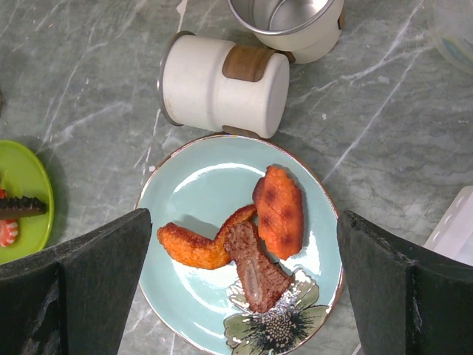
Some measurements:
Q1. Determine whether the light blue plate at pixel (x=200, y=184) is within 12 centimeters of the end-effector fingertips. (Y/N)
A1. N

